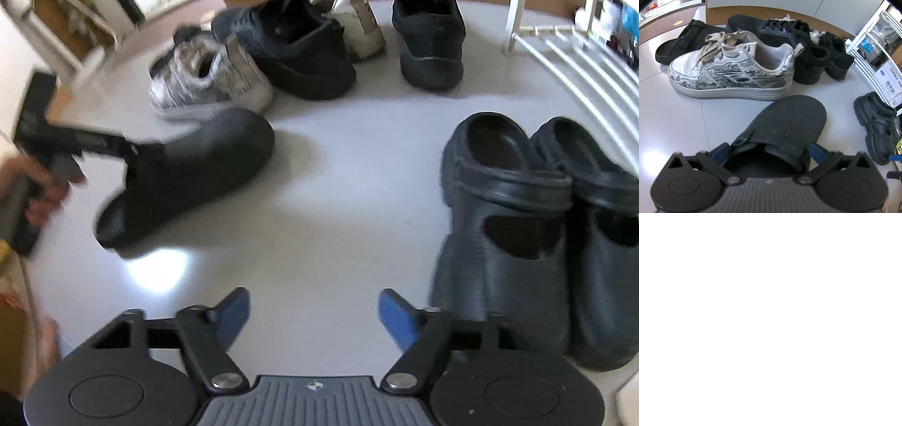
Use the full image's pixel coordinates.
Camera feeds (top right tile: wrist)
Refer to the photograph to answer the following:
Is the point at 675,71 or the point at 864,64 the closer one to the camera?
the point at 675,71

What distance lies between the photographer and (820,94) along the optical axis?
1.045 feet

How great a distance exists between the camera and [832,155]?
0.087m

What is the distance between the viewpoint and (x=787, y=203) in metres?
0.043

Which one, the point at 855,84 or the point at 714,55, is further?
the point at 855,84

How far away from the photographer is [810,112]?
0.198m

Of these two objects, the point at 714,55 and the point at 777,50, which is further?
the point at 777,50

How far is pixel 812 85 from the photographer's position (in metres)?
0.325

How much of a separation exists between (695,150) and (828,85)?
1.302 feet

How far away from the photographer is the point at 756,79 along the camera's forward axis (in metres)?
0.200

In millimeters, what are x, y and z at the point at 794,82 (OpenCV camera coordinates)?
(68, -89, 311)

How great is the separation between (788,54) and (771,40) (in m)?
0.073

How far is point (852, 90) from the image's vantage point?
0.386m

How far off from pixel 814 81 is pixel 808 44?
0.124 metres

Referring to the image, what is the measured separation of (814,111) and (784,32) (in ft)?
0.574

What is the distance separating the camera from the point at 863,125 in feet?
1.035

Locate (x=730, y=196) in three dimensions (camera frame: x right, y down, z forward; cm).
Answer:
(-1.8, 3.8, 4.5)
